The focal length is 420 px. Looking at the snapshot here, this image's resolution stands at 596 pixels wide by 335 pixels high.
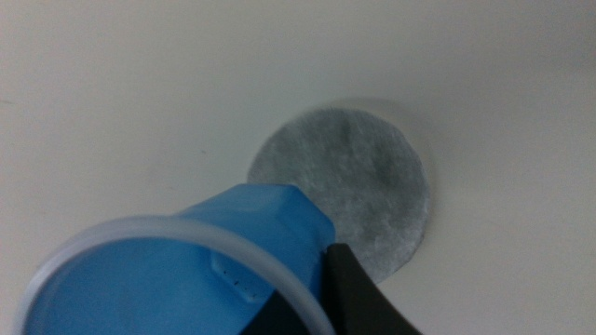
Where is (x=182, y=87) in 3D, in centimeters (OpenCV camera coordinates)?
(-6.1, -4.6, 23.5)

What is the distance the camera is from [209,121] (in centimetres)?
22.9

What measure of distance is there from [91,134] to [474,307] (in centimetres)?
22.1

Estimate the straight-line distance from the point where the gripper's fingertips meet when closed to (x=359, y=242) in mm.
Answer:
86

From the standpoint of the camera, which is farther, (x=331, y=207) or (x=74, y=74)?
(x=74, y=74)

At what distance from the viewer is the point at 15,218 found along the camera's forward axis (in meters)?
0.249

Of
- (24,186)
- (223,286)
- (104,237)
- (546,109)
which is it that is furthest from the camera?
(24,186)

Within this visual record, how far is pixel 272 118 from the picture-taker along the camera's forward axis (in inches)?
8.70

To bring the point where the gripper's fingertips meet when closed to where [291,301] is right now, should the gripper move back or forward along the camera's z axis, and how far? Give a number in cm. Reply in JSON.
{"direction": "back", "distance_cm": 3.4}

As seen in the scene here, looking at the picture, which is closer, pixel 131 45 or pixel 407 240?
pixel 407 240

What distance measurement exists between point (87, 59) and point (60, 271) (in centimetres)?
12.2

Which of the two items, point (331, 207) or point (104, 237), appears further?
point (104, 237)

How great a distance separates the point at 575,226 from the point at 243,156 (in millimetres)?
158

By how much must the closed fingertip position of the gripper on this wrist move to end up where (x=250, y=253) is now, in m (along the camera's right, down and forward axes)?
(-0.023, -0.001, 0.036)

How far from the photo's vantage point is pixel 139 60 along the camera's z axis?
243 mm

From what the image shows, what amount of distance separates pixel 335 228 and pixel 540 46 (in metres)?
0.128

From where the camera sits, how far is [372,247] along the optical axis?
20.0cm

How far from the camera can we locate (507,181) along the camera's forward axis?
0.193m

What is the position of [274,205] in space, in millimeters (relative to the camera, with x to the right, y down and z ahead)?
(-8, 17, 201)

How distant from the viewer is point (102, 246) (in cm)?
21.8

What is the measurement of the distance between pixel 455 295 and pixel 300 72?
13.2cm

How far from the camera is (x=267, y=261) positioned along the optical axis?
0.501 ft

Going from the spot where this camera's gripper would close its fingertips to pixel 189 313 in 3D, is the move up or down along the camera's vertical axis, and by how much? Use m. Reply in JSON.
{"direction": "down", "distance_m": 0.021}

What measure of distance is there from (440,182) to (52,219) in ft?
0.700

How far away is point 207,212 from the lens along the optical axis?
0.209 metres

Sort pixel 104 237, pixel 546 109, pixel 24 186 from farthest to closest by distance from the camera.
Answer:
1. pixel 24 186
2. pixel 104 237
3. pixel 546 109

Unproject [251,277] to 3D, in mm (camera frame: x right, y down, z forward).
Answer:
(-15, 42, 163)
